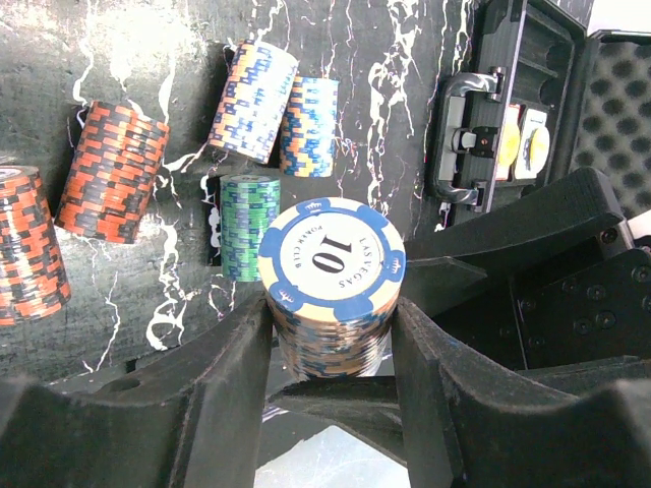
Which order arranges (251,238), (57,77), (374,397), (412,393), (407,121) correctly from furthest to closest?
(407,121) → (251,238) → (57,77) → (374,397) → (412,393)

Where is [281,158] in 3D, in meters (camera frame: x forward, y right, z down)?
(0.318, -0.032, -0.062)

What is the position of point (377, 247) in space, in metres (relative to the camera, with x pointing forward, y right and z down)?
(0.121, 0.014, 0.001)

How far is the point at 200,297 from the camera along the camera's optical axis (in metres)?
0.317

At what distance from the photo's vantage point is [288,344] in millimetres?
134

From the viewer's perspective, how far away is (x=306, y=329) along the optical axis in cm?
11.7

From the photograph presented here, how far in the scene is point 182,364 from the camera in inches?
3.33

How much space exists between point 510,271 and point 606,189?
4.4cm

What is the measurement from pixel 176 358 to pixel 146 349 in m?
0.232

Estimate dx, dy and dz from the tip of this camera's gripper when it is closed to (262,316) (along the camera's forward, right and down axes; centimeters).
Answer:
(-2.4, -2.0, 0.1)

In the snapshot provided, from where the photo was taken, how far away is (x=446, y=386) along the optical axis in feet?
0.244

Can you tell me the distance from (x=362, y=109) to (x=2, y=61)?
25.7 cm

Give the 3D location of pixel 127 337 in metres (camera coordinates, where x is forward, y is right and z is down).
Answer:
(0.285, -0.128, 0.060)

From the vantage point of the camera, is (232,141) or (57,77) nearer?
(57,77)

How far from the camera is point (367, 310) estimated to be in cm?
11.0

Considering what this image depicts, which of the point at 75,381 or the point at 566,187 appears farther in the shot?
the point at 75,381

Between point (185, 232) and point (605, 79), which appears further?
point (605, 79)

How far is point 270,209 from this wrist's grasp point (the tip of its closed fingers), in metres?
0.152

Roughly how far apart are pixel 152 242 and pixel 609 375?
252 mm

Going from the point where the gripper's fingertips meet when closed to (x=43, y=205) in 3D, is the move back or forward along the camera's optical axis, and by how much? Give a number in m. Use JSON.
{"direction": "forward", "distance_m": 0.058}

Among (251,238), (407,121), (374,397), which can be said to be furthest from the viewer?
(407,121)

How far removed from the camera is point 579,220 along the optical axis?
0.143 m

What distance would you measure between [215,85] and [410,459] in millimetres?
252

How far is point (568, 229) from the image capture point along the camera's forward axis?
0.475 ft

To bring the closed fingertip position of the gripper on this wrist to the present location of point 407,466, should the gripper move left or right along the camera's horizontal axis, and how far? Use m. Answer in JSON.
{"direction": "right", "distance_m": 0.019}

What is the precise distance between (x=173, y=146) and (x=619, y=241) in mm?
241

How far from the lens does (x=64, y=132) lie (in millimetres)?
233
